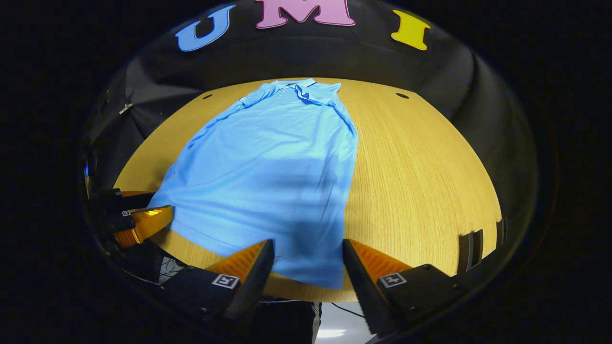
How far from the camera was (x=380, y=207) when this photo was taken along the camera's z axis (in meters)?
0.16

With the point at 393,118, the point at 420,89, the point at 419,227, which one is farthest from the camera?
the point at 420,89

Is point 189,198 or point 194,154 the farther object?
point 194,154

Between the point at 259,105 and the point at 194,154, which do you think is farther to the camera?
the point at 259,105

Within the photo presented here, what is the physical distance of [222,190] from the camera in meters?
0.18

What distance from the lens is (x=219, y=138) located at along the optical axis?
251 millimetres

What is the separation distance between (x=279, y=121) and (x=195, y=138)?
18.6 cm

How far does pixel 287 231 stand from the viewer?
0.486 ft

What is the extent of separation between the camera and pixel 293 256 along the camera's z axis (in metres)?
0.13

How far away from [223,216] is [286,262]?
9.3cm

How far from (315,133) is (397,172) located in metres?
0.15

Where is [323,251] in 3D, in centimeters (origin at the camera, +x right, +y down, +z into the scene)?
(1.6, 8.4, 13.3)

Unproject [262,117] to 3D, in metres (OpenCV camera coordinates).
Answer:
(-0.096, -0.142, 0.297)

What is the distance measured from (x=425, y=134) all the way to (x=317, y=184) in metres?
0.30

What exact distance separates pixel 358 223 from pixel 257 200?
117 mm

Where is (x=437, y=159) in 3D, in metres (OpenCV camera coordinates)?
(0.251, -0.036, 0.213)

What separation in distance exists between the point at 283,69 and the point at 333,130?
52.3cm

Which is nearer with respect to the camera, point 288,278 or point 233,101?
point 288,278

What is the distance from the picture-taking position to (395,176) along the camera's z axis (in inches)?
7.57

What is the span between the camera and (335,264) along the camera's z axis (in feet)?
0.41

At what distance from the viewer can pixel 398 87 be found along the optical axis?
1.668 ft

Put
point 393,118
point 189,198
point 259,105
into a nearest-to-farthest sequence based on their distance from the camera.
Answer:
point 189,198
point 393,118
point 259,105

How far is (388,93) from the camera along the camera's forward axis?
0.44 meters
